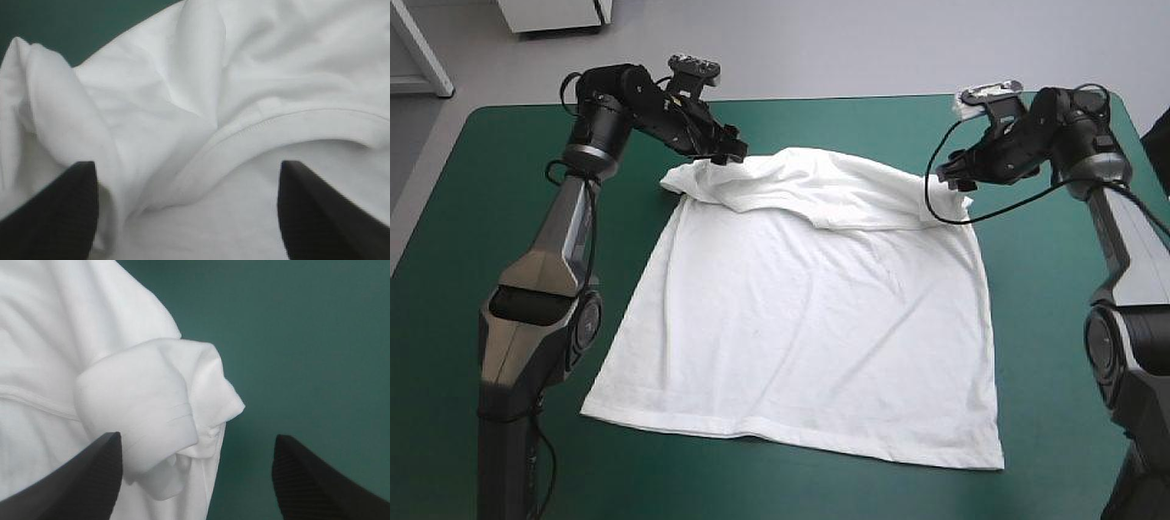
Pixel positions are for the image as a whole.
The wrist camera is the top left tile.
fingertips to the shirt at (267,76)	16.0 cm
